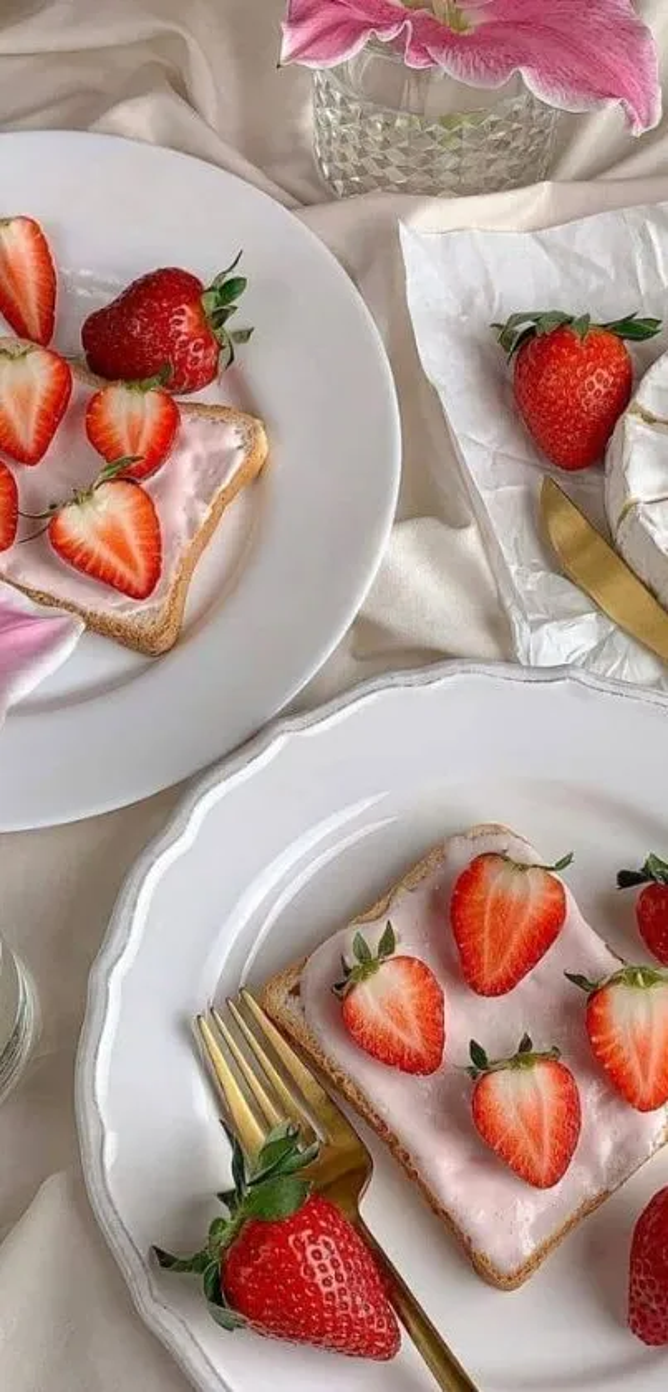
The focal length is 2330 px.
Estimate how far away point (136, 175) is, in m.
0.764
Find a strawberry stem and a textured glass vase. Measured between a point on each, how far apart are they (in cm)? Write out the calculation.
Strawberry stem: pixel (246, 1205), depth ≈ 56.8 cm
Textured glass vase: pixel (425, 130), depth ≈ 76.8 cm
Difference in the image plane ≈ 31.5 cm
Depth difference = 76.8 - 56.8 = 20.0 cm
Straight-line distance = sqrt(difference in the image plane^2 + depth difference^2) = sqrt(31.5^2 + 20.0^2) = 37.3 cm
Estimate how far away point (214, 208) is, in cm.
75.6
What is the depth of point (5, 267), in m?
0.730
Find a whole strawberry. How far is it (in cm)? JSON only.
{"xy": [290, 1260], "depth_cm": 56.1}
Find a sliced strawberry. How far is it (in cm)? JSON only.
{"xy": [527, 1112], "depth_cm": 59.3}
